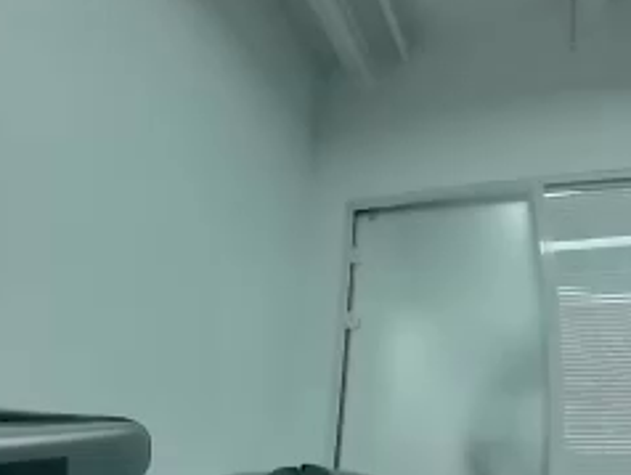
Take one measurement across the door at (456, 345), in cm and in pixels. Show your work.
Real size: about 91.3 cm
Edge pixels: (344, 338), (545, 351)
Size in the image = sqrt((545 - 344)^2 + (351 - 338)^2) = 201 px
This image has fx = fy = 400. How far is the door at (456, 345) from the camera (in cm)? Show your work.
Distance = focal length * real size / size in the image = 400 * 91.3 / 201 = 181.7 cm
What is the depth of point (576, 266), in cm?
154.8
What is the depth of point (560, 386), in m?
1.422
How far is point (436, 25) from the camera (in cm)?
227.1
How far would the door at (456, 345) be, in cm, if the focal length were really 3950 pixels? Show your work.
Distance = focal length * real size / size in the image = 3950 * 91.3 / 201 = 1794.2 cm
